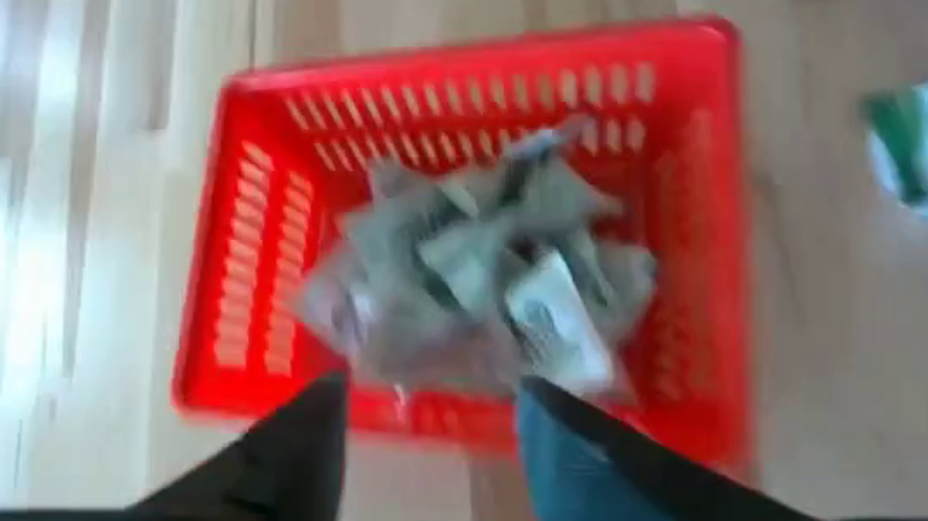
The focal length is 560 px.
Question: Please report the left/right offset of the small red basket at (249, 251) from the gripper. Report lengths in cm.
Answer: 5.8 cm left.

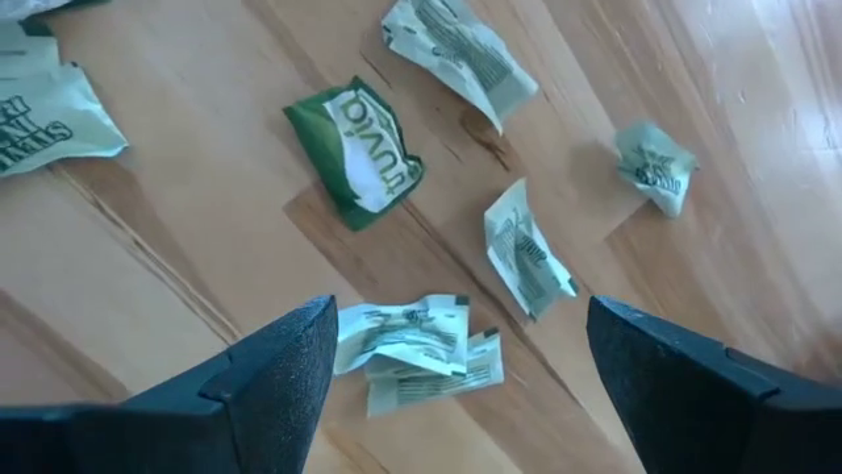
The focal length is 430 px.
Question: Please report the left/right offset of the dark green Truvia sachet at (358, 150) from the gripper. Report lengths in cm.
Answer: 3.6 cm left.

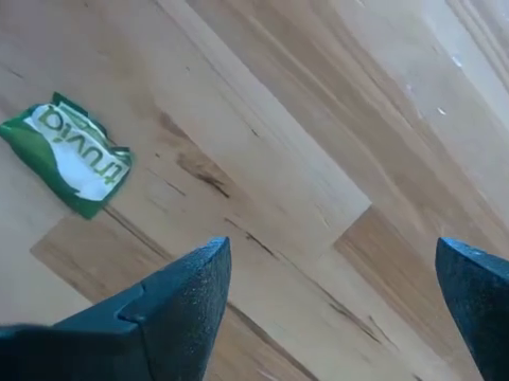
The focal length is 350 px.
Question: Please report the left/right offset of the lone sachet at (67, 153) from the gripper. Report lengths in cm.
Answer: 11.6 cm left.

